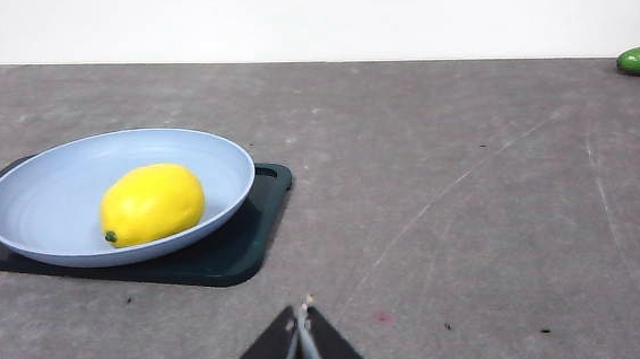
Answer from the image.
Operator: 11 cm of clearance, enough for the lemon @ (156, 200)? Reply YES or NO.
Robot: YES.
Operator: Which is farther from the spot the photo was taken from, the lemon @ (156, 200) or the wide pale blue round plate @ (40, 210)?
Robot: The wide pale blue round plate.
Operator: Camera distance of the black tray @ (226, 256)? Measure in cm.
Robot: Approximately 34.8 cm.
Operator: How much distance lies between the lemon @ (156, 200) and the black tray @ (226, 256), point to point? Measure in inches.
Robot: Approximately 2.4 in.
